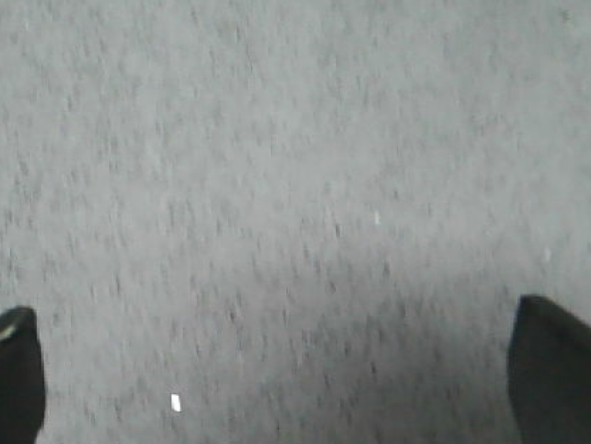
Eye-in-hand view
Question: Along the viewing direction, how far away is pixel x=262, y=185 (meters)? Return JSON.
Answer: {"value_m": 0.313}

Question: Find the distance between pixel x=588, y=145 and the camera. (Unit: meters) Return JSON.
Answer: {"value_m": 0.339}

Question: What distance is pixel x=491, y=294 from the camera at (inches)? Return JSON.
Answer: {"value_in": 12.1}

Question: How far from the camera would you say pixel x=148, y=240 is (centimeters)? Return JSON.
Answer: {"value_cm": 29.8}

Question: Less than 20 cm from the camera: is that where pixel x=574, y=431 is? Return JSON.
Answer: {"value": true}

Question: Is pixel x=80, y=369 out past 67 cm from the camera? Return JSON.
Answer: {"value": false}

